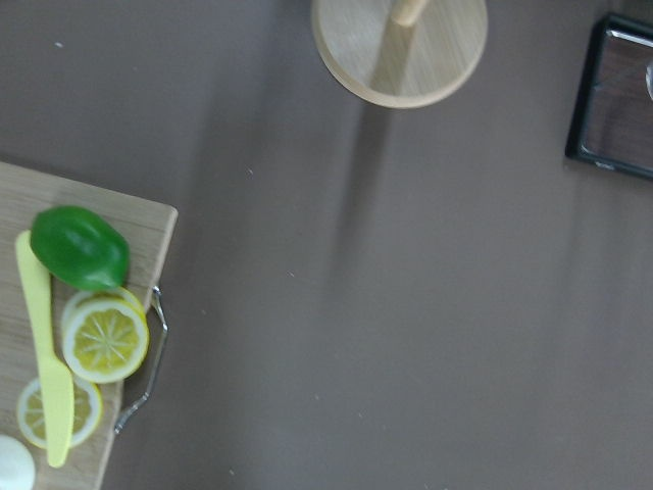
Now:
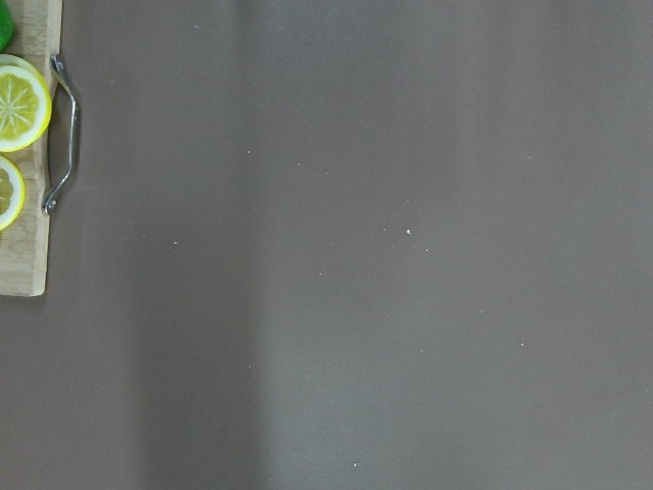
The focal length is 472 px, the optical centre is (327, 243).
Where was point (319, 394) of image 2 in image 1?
out of view
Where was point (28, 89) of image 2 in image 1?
[130, 327]
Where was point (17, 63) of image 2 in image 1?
[124, 297]
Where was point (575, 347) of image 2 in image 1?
out of view
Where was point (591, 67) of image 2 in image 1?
[621, 369]
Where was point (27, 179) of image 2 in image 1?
[106, 401]
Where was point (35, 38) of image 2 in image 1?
[142, 269]
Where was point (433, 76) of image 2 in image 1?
[490, 354]
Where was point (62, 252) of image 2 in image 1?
[121, 467]
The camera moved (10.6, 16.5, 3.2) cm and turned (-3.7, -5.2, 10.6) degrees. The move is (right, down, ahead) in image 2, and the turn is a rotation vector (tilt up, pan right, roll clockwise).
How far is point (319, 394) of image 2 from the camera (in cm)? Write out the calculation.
In image 1: out of view, so can't triangulate
Estimated depth ≈ 35.9 cm
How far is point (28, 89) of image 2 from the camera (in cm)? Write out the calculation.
In image 1: (130, 327)
Lens distortion: small
Corrected for the turn = (130, 327) rotated by (3.7, 5.2, -10.6) degrees = (195, 323)
Shift in y = 323 - 89 = 234 px
Pixels from centre = 323 - 243 = 80 px
Depth = (focal length * move down - pixels from centre * move ahead) / shift = (472 * 16.5 - 80 * 3.2) / 234 = (7788 - 256) / 234 = 7532 / 234 = 32.2 cm
